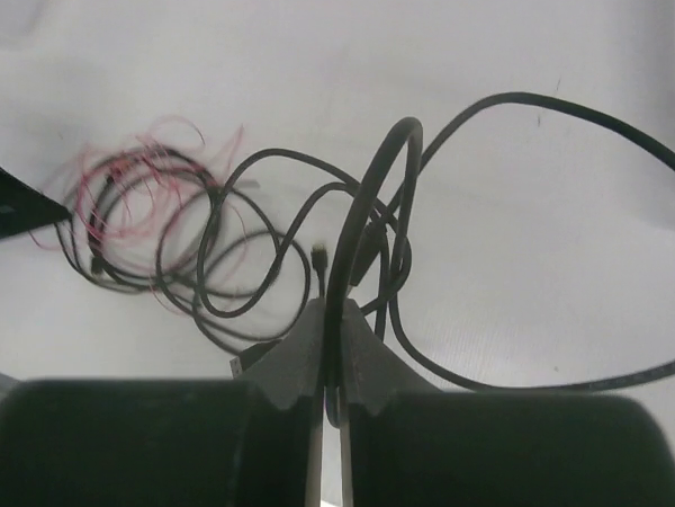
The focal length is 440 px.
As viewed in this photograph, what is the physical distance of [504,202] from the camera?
450mm

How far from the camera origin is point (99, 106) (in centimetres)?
51.5

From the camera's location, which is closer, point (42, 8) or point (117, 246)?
point (117, 246)

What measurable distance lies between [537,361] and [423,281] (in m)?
0.131

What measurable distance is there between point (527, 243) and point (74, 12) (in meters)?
0.608

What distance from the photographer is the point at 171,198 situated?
0.482m

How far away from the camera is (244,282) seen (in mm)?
456

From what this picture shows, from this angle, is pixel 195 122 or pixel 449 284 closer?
pixel 449 284

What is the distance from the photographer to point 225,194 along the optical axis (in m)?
0.475

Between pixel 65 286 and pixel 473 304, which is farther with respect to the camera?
pixel 65 286

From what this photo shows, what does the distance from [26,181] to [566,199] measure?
0.605 metres

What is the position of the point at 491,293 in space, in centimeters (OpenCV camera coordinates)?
(15.2, 3.8, 43.0)

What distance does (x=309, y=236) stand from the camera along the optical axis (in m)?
0.458

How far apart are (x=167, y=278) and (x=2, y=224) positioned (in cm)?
15.1

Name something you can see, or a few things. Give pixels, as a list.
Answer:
- black cord (356, 220)

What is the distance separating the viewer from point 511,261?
43.6 centimetres

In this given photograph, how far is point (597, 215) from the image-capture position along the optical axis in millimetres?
443

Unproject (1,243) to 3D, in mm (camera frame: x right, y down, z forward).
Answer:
(-386, -11, 495)
